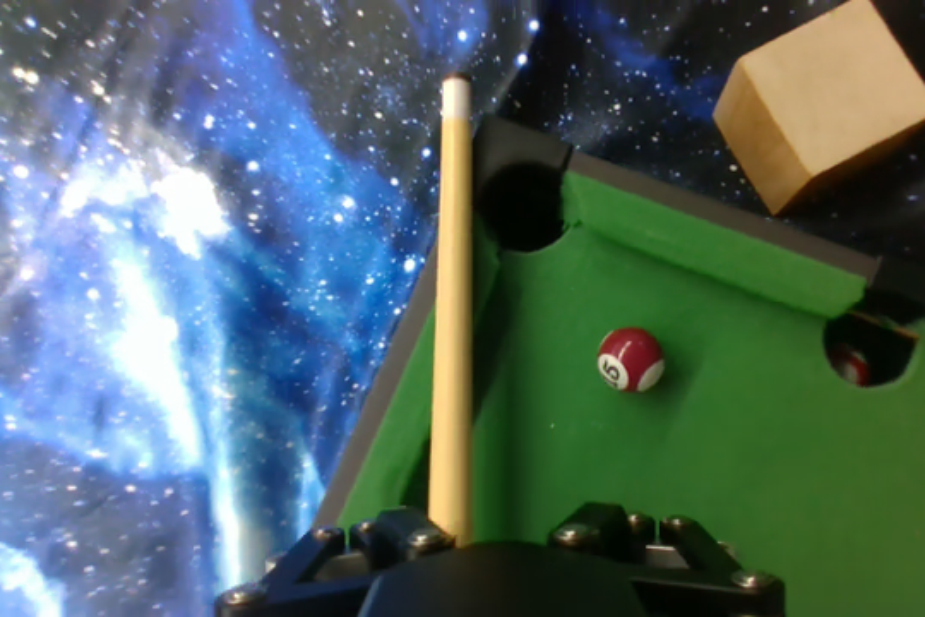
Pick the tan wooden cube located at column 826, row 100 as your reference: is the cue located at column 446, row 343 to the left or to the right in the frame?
left
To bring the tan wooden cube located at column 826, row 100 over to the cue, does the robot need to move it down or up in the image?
down
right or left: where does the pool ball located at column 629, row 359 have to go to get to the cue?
left
